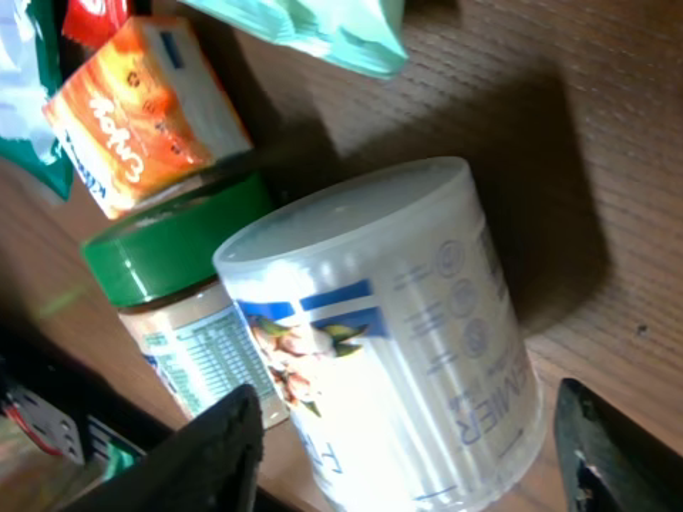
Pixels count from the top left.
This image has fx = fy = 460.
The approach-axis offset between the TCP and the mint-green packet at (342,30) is 7 centimetres.
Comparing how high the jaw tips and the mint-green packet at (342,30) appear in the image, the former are lower.
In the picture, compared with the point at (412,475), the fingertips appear higher.
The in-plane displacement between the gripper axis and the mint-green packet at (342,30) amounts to 2 centimetres left and 7 centimetres up.
